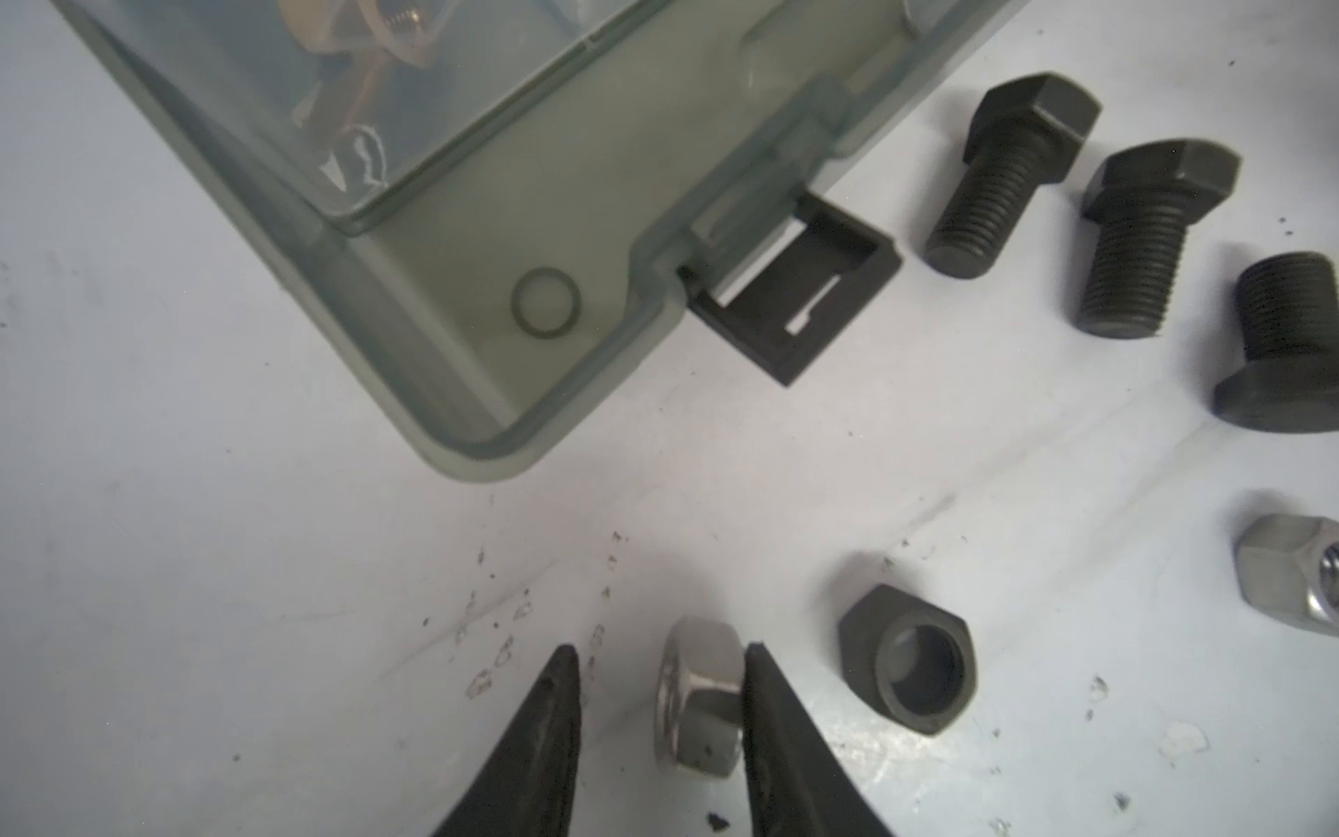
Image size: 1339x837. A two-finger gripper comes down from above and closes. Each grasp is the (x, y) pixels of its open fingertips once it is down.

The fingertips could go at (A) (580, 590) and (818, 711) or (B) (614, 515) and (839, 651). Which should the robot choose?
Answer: A

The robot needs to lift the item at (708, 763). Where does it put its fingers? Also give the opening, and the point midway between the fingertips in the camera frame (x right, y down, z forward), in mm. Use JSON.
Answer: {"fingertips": [[607, 660], [772, 692]], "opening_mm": 36, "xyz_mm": [6, 53, 98]}

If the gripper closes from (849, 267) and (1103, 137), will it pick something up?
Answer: No

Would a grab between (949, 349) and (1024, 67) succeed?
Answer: Yes

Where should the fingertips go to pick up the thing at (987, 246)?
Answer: [[935, 354], [1025, 59]]

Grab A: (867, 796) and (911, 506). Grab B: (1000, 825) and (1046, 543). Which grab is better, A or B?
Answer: A

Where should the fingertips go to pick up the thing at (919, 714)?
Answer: [[846, 753], [937, 548]]

